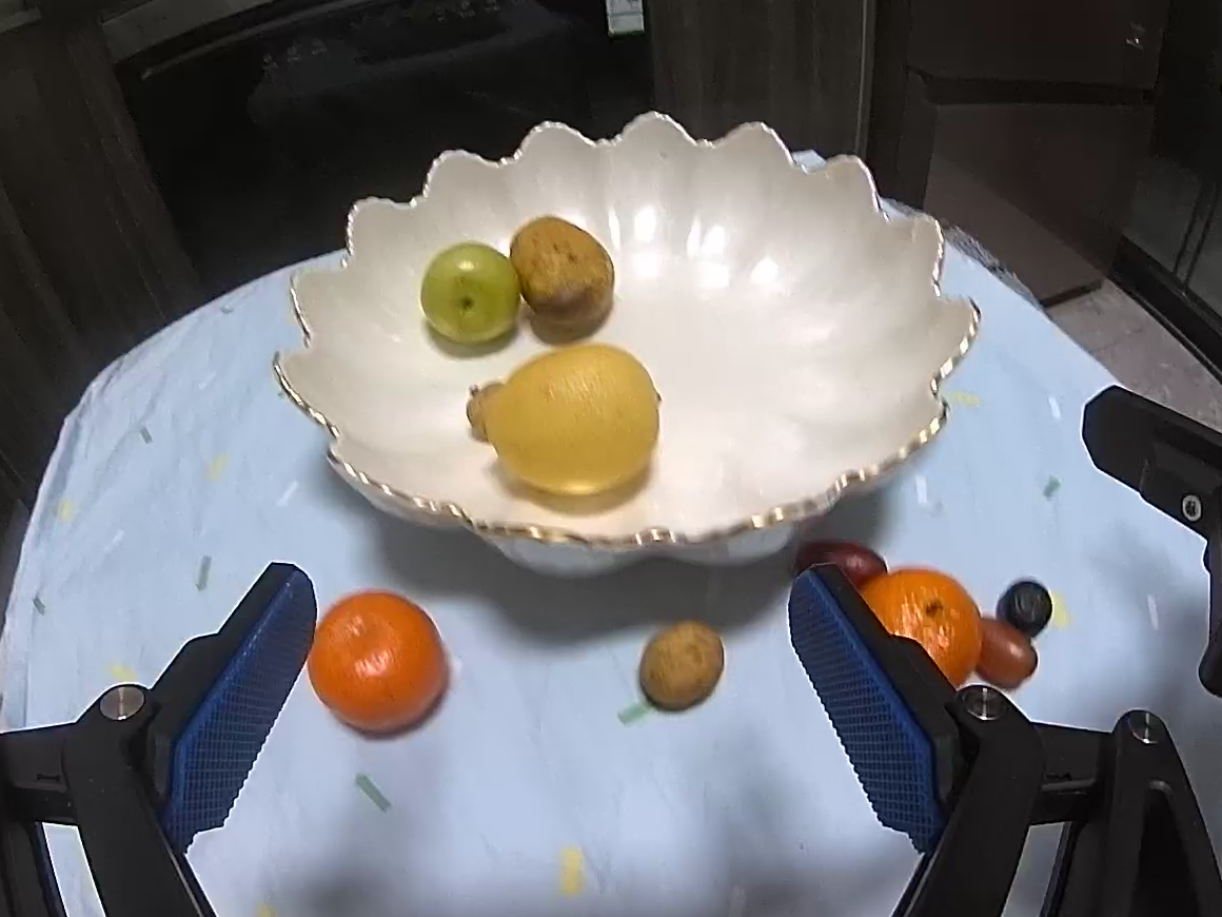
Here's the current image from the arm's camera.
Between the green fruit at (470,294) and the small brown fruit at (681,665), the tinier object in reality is the small brown fruit.
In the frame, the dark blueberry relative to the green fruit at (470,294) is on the right.
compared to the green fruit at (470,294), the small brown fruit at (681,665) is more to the right in this shot.
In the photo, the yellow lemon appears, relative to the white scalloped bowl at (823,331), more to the left.
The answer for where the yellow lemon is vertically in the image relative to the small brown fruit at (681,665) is up.
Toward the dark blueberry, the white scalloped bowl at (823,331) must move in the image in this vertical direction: down.
